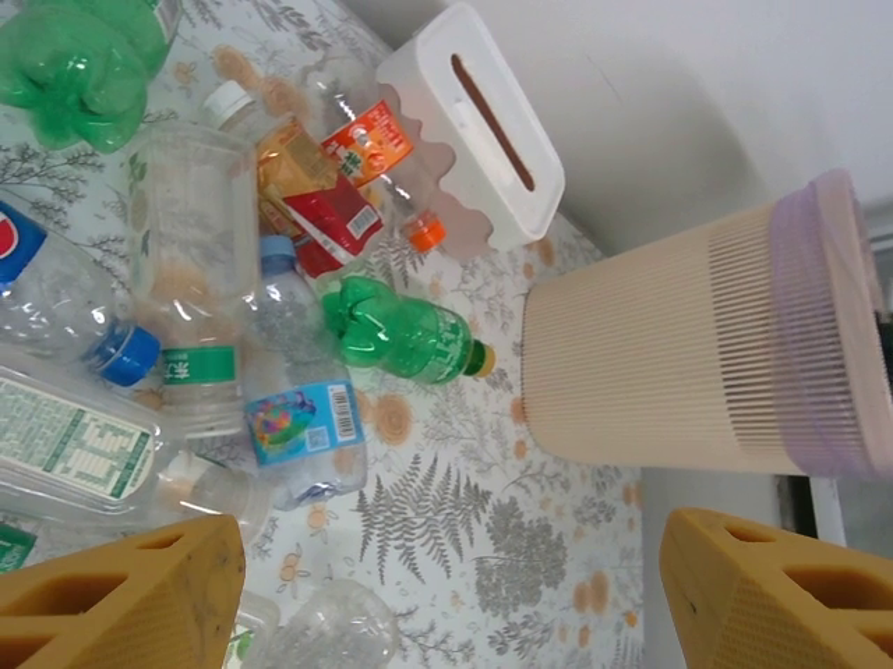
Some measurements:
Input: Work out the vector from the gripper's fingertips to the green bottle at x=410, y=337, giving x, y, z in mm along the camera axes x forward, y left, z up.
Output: 290, 22, 33
